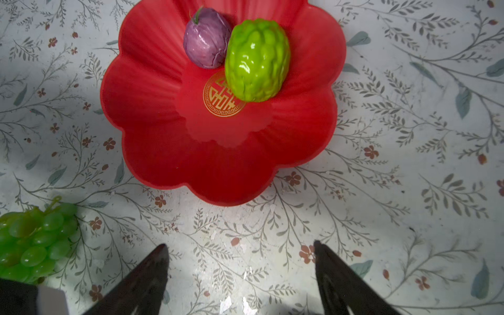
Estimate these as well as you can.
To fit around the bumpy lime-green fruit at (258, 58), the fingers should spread 61 mm.
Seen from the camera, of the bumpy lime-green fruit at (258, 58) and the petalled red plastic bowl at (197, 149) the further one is the petalled red plastic bowl.
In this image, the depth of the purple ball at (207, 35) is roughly 188 mm.
